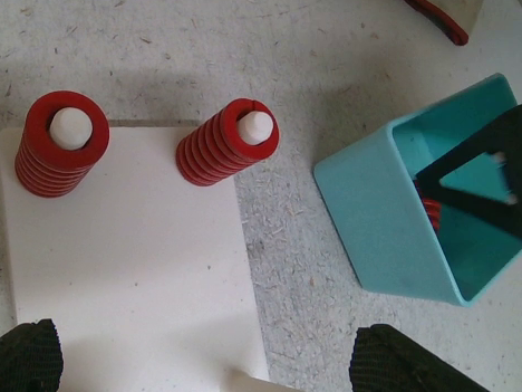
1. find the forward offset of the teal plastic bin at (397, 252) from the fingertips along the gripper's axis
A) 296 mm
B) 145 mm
B
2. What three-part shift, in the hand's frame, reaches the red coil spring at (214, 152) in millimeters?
Right 1 mm, up 4 mm and forward 116 mm
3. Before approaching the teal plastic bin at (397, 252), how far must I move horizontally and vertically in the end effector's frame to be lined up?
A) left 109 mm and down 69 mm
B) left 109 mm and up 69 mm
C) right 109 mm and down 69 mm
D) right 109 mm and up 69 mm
C
